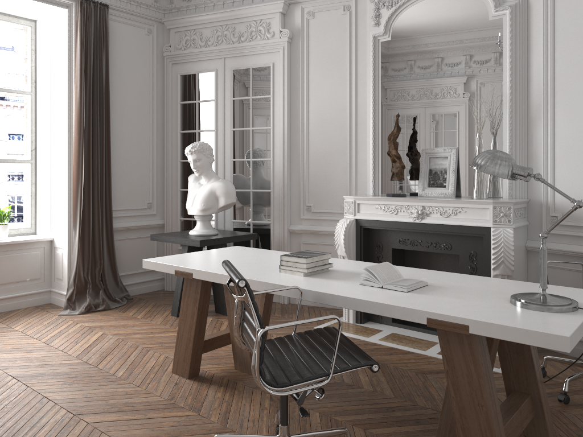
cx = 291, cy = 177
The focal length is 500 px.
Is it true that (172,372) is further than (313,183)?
No

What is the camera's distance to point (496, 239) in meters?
3.64

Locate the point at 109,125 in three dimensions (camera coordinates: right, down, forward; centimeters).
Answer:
(-190, -55, 526)

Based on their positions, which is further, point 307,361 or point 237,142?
point 237,142

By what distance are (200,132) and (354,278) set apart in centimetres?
336

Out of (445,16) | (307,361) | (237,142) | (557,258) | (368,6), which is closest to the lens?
(307,361)

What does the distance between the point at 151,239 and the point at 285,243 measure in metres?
1.35

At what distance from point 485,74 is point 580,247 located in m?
1.53

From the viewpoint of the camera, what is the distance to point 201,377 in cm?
330

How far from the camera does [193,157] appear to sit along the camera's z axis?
4844 mm

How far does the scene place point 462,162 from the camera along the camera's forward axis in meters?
4.29

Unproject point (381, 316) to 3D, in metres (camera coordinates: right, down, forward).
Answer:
(0.80, 1.24, 4.50)

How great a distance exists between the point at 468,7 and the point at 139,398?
386 cm

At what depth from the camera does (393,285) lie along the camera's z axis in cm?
251

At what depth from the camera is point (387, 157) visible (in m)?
4.75

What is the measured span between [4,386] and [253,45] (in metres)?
3.77

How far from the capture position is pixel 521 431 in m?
2.34

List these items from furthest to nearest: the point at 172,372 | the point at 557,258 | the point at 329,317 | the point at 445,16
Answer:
the point at 445,16
the point at 557,258
the point at 172,372
the point at 329,317

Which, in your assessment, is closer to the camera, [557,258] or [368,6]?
[557,258]

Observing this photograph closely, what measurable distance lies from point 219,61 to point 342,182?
1946 millimetres

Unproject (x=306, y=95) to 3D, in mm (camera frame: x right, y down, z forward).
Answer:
(156, -844, 5191)

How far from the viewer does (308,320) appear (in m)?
1.96

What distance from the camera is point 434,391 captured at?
3081 millimetres
